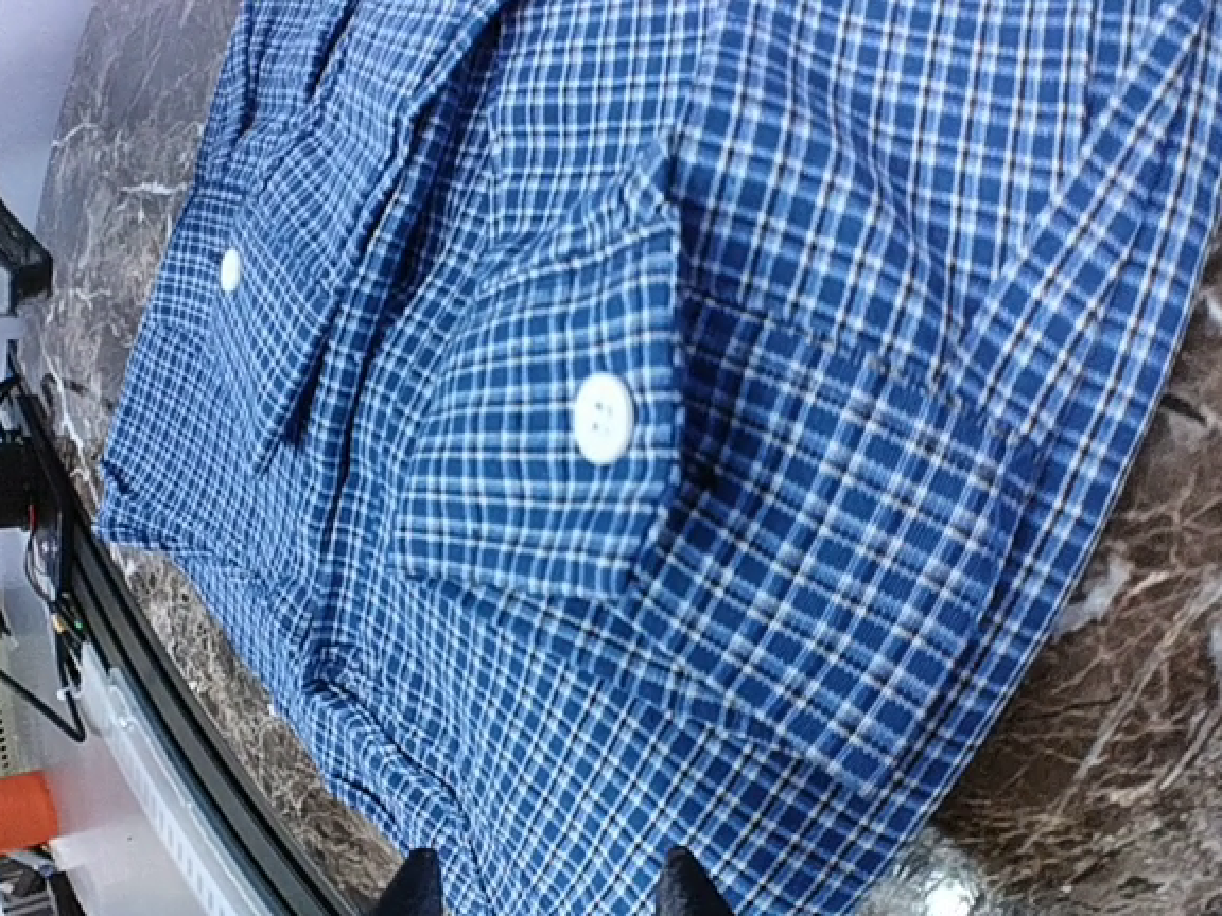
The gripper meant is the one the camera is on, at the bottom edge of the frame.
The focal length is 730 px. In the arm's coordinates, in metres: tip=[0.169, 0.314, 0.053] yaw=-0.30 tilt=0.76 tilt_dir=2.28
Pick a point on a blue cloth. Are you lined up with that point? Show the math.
Blue cloth: pixel (875, 244)
Going straight down, the gripper lands at: (657, 804)
Gap right in the picture: about 0.035 m
Gap up in the picture: about 0.087 m
Picture right, in the arm's axes = (cos(yaw), sin(yaw)) = (cos(-0.30), sin(-0.30)) = (0.955, -0.296)
Picture up, in the arm's axes = (-sin(yaw), cos(yaw)) = (0.296, 0.955)
Move = gap right * picture right + gap up * picture up = 0.035 * (0.955, -0.296) + 0.087 * (0.296, 0.955) = (0.059, 0.073) m
Goal = tip + move = (0.169, 0.314) + (0.059, 0.073) = (0.228, 0.387) m
Distance to move = sqrt(0.059^2 + 0.073^2) = 0.094 m
Lined up (within 0.02 m)? 0.094 >= 0.02, so no
